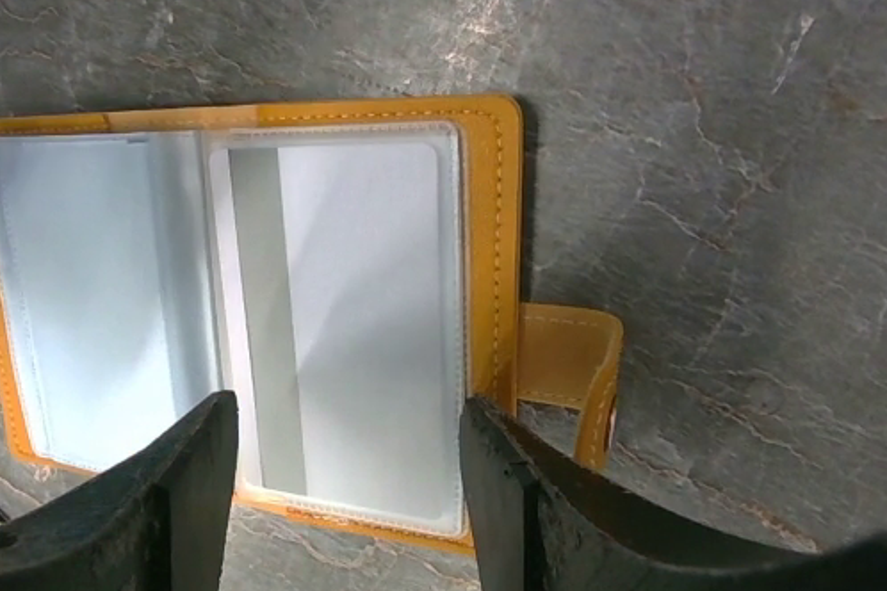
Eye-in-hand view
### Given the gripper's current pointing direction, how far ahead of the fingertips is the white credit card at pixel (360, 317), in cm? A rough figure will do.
2 cm

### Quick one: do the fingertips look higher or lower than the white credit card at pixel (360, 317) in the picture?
lower

